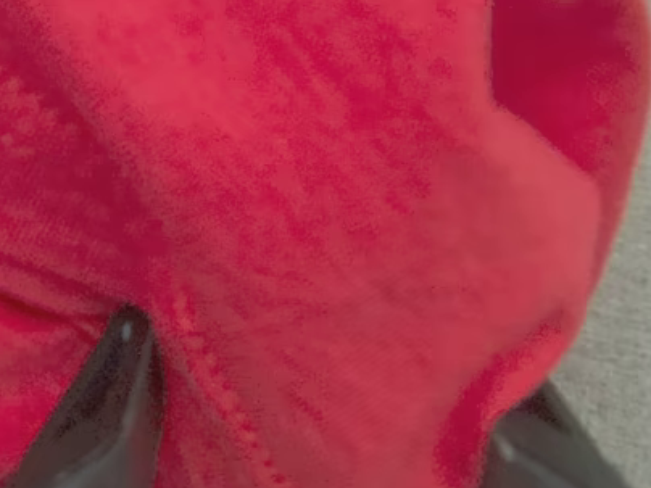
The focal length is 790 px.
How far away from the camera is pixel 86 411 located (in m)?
0.08

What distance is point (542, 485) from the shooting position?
77 millimetres

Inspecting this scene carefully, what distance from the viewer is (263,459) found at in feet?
0.30

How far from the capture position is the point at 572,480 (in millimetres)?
75
